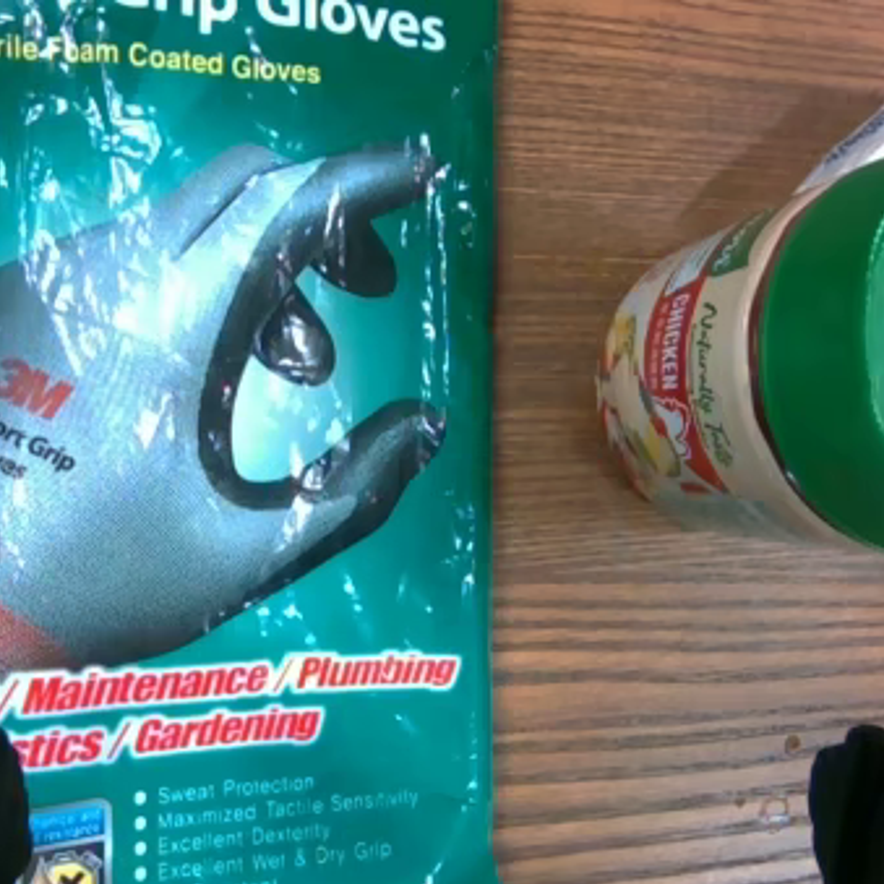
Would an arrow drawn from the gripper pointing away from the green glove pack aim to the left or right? right
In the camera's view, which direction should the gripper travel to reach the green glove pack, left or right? left
